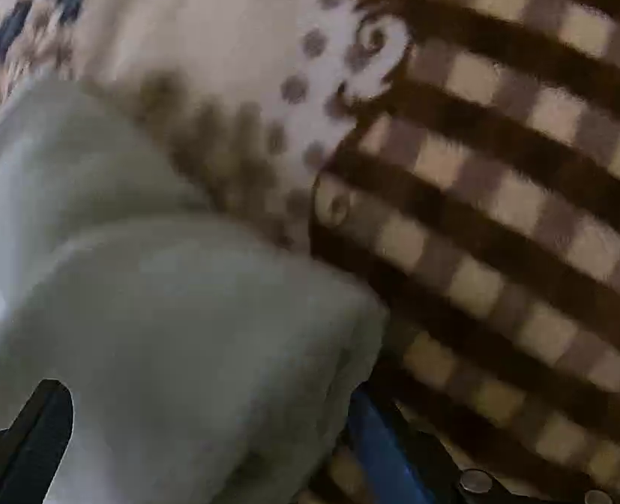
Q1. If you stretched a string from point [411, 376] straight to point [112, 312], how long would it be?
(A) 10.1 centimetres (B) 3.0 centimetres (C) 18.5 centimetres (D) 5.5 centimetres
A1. (A)

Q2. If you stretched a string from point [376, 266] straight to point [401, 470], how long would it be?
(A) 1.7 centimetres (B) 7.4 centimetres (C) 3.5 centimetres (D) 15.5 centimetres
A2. (B)

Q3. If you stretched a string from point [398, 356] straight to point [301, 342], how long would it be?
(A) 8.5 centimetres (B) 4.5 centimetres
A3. (B)

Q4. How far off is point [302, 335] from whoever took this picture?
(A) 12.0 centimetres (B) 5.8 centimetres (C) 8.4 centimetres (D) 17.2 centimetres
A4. (A)

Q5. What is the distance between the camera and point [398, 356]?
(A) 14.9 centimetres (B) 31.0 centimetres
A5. (A)

